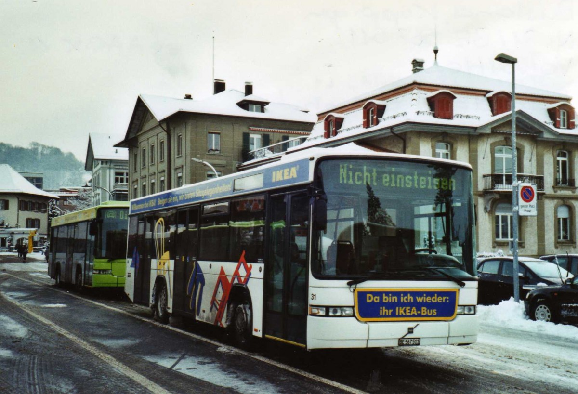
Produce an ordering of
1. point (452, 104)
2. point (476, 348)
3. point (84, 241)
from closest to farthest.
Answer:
1. point (476, 348)
2. point (84, 241)
3. point (452, 104)

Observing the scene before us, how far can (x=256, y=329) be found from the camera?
9.89 metres

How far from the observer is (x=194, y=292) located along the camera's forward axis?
12539 millimetres

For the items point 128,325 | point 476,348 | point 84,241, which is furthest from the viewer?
point 84,241

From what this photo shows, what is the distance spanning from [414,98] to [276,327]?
30.4 m

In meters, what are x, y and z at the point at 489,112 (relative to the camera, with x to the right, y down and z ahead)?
(11.47, -4.82, 39.75)

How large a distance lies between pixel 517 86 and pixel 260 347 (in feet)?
124

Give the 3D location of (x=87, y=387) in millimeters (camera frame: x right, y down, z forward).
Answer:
(-2229, 2112, 7672)

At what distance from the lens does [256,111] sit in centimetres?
5841

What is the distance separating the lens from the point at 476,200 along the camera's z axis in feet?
128

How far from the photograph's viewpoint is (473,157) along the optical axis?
3884 cm

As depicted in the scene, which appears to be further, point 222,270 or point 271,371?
point 222,270

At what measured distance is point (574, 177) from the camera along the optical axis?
1677 inches

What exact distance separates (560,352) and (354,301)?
14.3 feet

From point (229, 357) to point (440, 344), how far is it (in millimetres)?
3044

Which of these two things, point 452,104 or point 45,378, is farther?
point 452,104

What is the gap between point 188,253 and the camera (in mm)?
12906

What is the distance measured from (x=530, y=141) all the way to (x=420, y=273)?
35216 mm

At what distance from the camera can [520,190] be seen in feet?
56.3

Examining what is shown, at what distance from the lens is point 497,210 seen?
131ft

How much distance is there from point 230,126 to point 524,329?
44170 mm

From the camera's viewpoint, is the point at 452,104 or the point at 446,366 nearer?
the point at 446,366

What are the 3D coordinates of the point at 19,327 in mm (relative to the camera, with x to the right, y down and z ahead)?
(-5104, 2472, 13117)
